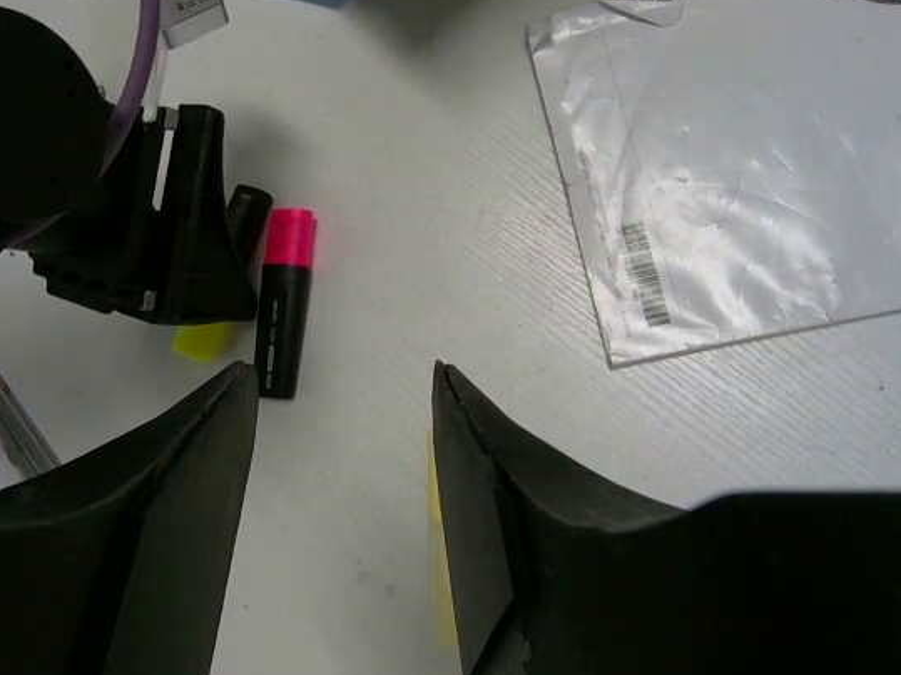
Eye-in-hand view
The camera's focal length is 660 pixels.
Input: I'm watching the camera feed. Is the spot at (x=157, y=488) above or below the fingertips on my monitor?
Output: below
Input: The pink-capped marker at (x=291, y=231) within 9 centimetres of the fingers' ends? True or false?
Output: false
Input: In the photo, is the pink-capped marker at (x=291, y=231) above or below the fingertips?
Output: above
